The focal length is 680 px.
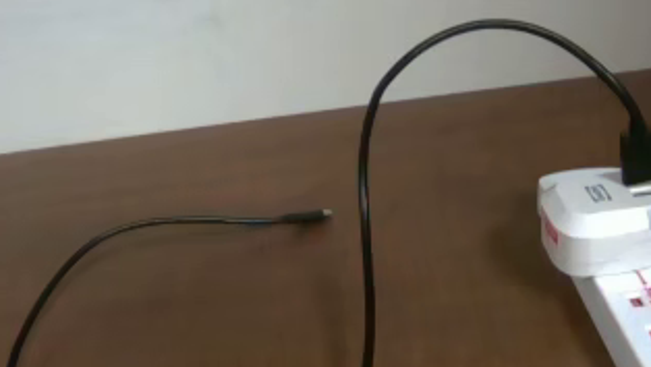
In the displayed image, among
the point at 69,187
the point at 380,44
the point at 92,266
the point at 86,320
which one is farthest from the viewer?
the point at 380,44

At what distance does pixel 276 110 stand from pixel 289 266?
23.5cm

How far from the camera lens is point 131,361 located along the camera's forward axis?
36.0 cm

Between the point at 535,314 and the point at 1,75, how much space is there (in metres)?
0.50

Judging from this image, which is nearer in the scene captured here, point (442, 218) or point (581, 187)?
point (581, 187)

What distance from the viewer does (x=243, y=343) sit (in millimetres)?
365

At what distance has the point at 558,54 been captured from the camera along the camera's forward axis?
61.7cm

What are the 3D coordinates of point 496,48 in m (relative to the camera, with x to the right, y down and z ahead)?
(0.149, -0.119, 0.611)

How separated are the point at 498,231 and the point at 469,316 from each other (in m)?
0.09

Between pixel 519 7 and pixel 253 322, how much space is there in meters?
0.37

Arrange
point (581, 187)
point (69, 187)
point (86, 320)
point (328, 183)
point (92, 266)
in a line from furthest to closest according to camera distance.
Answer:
point (69, 187) > point (328, 183) > point (92, 266) > point (86, 320) > point (581, 187)

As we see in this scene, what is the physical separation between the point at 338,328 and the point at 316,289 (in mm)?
39

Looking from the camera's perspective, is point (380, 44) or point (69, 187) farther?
point (380, 44)

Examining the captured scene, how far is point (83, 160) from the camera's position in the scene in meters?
0.60

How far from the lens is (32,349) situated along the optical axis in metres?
0.38

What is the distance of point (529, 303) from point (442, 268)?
5.5 cm

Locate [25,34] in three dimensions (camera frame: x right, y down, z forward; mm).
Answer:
(-267, -133, 579)

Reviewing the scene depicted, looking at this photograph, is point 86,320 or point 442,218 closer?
point 86,320

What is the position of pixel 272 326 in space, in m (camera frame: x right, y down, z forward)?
(-0.030, 0.080, 0.375)

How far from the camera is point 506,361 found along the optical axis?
33.5cm

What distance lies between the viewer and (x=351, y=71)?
610 millimetres

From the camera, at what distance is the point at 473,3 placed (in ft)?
1.92

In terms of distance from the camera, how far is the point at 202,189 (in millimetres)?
524
